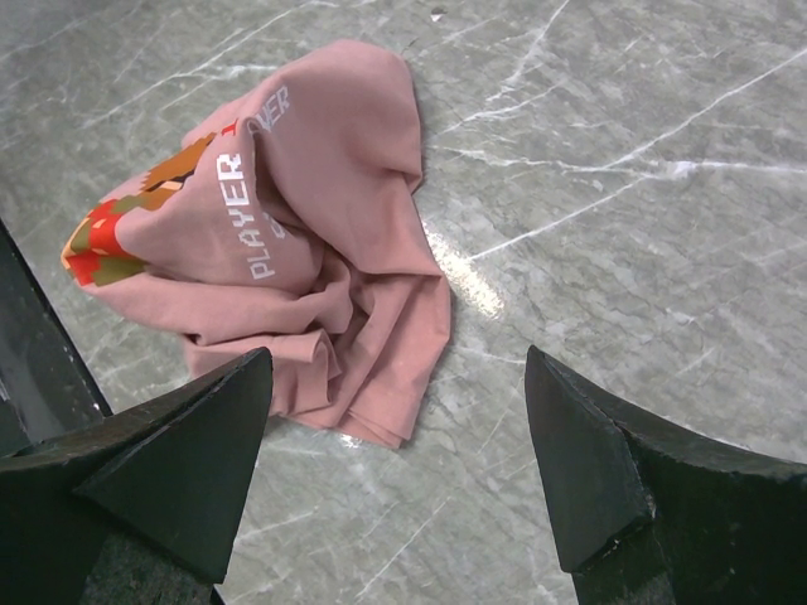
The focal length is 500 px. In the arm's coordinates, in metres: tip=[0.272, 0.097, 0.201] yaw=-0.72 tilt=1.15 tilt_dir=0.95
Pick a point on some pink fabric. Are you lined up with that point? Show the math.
Pink fabric: pixel (329, 280)
Spot straight below the gripper: (472, 401)
Error right in the picture: about -0.091 m
Error up in the picture: about 0.080 m
Picture right, in the arm's axes = (cos(yaw), sin(yaw)) = (cos(-0.72), sin(-0.72)) = (0.752, -0.659)
Picture up, in the arm's axes = (-sin(yaw), cos(yaw)) = (0.659, 0.752)
Move = error right * picture right + error up * picture up = -0.091 * (0.752, -0.659) + 0.080 * (0.659, 0.752) = (-0.016, 0.120) m
New position = tip + move = (0.272, 0.097) + (-0.016, 0.120) = (0.256, 0.217) m
Length of the move = sqrt((-0.016)^2 + 0.120^2) = 0.121 m
Lined up (within 0.02 m)? 0.121 >= 0.02, so no
